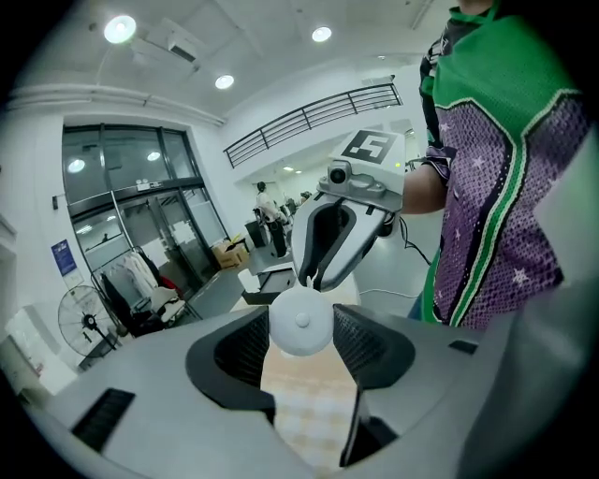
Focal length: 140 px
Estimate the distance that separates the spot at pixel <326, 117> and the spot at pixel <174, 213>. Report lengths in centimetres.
around 508 cm
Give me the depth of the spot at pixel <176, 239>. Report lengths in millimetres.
around 2753 mm
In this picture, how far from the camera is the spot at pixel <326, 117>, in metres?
around 3.59 m
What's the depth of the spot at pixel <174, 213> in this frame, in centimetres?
around 282 cm
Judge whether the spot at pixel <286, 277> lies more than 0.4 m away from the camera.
yes
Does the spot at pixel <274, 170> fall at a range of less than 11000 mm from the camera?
yes
